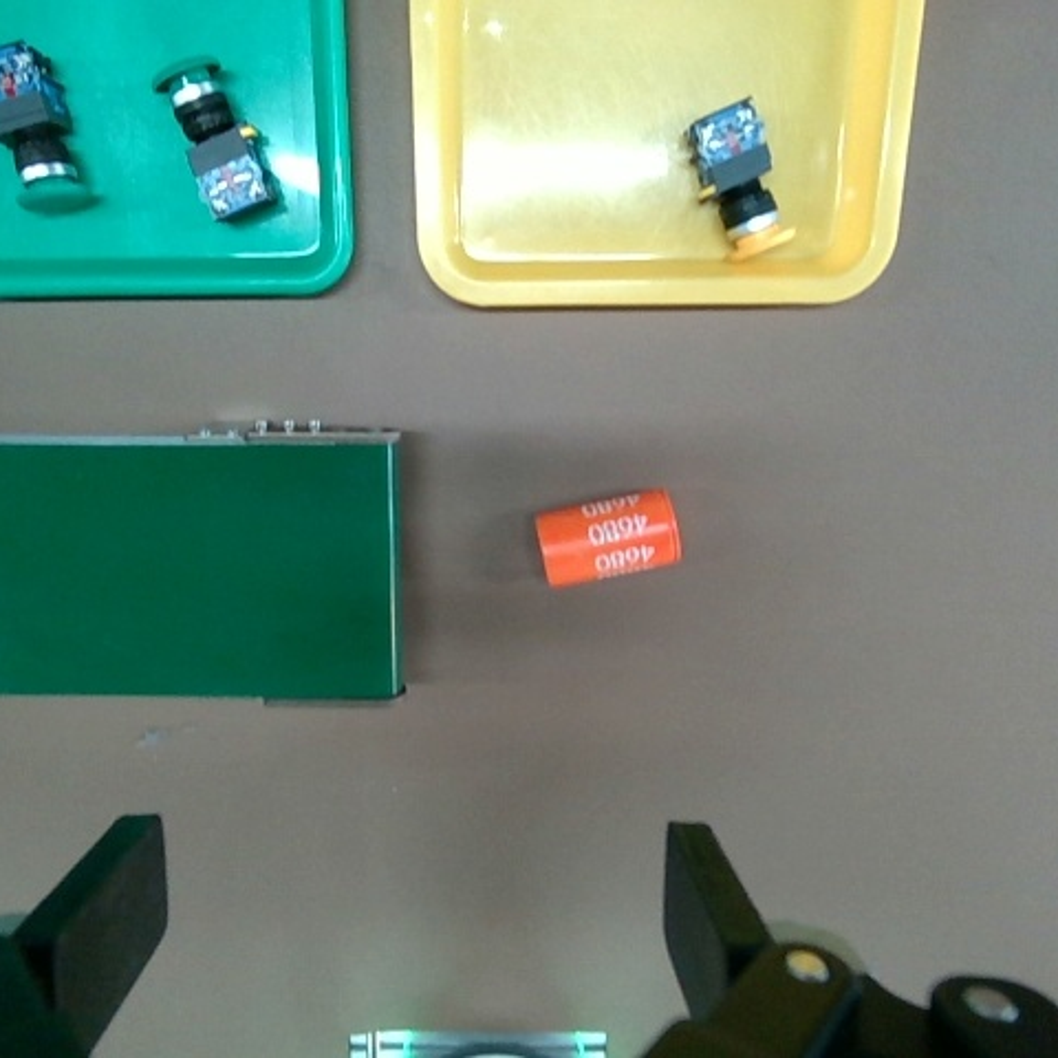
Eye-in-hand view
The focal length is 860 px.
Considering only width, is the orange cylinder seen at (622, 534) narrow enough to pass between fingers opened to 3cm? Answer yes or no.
no

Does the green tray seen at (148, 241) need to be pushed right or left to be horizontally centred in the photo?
right

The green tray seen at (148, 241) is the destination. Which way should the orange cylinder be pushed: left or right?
left

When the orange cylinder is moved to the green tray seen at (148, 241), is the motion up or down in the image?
up

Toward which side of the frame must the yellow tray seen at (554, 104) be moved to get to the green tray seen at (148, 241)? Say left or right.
left

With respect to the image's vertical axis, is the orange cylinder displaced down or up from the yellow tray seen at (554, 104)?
down

